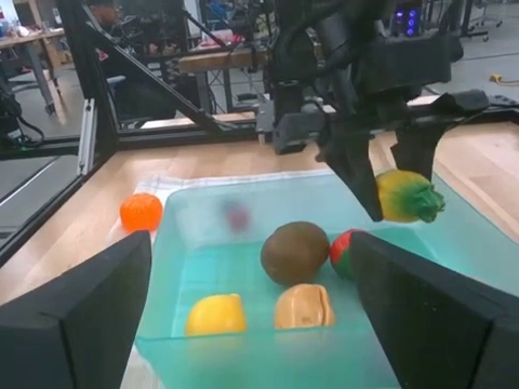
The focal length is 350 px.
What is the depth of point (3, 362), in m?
0.045
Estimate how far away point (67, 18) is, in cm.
59.6
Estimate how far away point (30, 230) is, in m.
0.471
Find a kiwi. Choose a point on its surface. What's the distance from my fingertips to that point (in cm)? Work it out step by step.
Where the fingertips would meet: pixel (255, 252), depth ≈ 10.9 cm
Kiwi: pixel (295, 249), depth ≈ 29.7 cm
Ahead = object depth - fingertip depth = 29.7 - 10.9 = 18.8 cm
Right of the fingertips ≈ 5.2 cm
Down from the fingertips ≈ 3.0 cm
Straight-line distance = √(ahead² + right² + down²) = √(18.8² + 5.2² + 3.0²) = 19.7 cm
